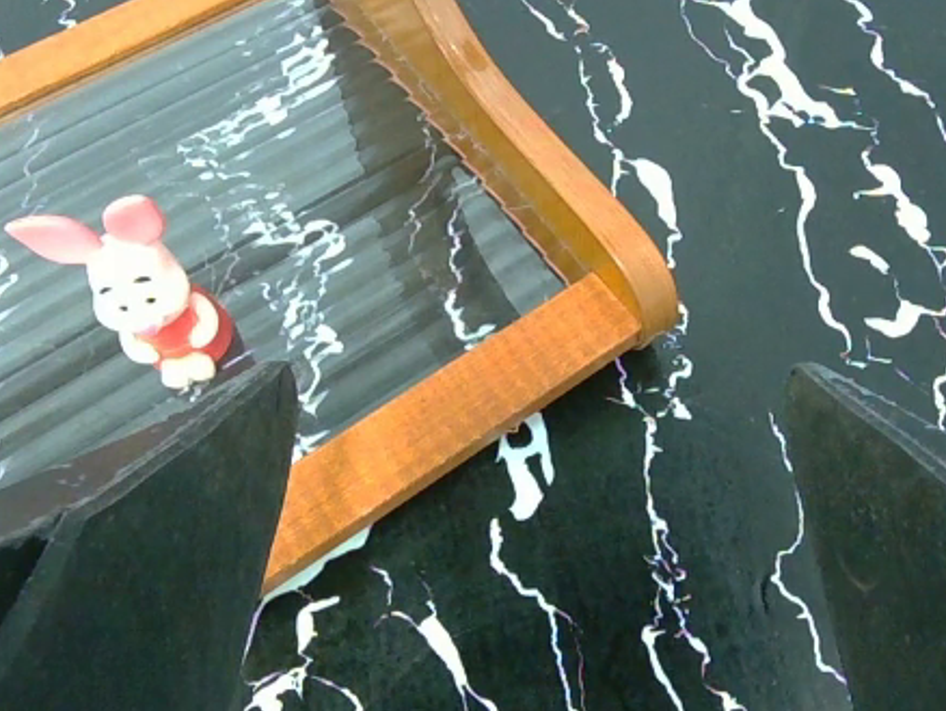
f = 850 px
Prompt: Am I, at my fingertips, closer than 0.05 m to the pink toy?
(A) Yes (B) No
Response: B

